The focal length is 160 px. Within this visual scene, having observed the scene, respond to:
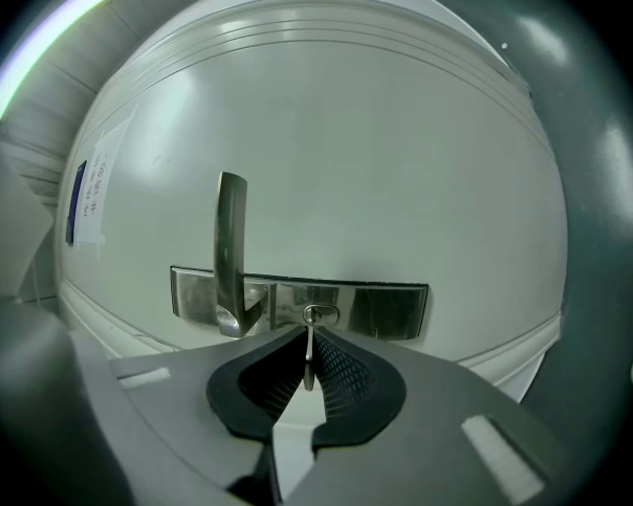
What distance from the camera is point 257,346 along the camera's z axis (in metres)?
0.072

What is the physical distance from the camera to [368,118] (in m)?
0.145

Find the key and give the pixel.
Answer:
(308, 347)

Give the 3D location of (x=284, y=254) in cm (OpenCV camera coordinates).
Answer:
(-3.0, 0.1, 14.8)

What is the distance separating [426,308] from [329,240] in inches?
5.17

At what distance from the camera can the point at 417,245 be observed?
5.81 inches

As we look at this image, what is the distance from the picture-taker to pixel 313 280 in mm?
148

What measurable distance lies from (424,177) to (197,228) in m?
0.256

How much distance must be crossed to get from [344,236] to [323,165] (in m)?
0.075

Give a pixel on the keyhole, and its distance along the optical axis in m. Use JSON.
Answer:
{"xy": [320, 315], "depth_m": 0.145}

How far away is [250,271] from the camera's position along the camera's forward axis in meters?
0.148

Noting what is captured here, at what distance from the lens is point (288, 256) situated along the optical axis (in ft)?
0.484

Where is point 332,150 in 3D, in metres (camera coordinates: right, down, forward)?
(0.017, -0.106, 0.145)

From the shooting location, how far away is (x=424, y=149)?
14.5 cm

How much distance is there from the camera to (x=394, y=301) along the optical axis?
143 mm

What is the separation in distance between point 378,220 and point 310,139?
0.110 metres

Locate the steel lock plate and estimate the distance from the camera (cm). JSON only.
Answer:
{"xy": [389, 311], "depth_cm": 14.3}
